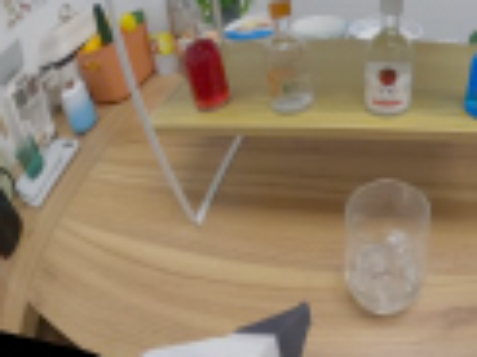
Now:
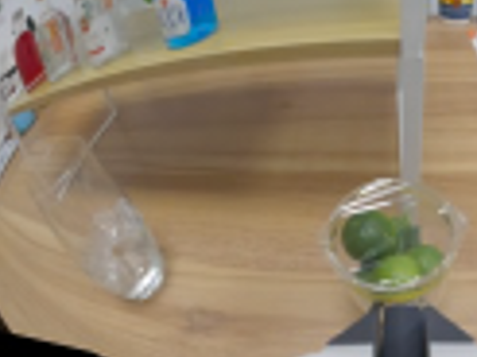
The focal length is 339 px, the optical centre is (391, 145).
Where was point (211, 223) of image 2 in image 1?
[434, 242]
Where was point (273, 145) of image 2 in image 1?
[454, 179]
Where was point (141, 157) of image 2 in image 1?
[317, 183]
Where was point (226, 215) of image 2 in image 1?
[445, 235]
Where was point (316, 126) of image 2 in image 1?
out of view
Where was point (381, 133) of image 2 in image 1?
out of view
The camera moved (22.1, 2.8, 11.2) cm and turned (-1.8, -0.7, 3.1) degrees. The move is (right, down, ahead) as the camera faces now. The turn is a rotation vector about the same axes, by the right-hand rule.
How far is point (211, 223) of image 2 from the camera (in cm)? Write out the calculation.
In image 1: (434, 242)
Lens distortion: too large to triangulate
Estimated depth: about 27.0 cm
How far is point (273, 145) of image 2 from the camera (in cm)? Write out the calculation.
In image 1: (454, 179)
Lens distortion: too large to triangulate
Estimated depth: about 35.0 cm
